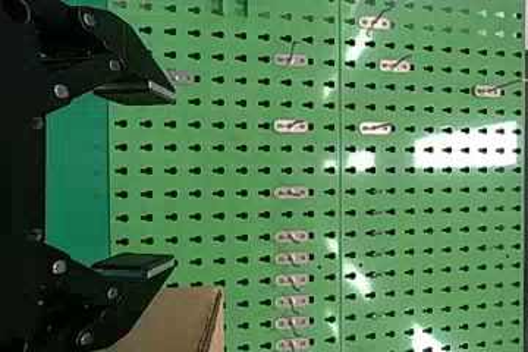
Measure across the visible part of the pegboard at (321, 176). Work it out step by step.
True size ≈ 109.1 cm
Edge pixels: (110, 176), (522, 176)
Size in pixels = 522 - 110 = 412 px
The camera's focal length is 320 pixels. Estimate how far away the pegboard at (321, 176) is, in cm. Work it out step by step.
Distance from the camera = focal length · true size / size in pixels = 320 · 109.1 / 412 = 84.7 cm
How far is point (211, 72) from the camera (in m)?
0.768
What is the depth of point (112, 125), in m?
0.737
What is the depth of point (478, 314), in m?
0.892
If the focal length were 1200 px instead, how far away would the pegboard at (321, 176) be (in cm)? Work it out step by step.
Distance from the camera = focal length · true size / size in pixels = 1200 · 109.1 / 412 = 317.8 cm
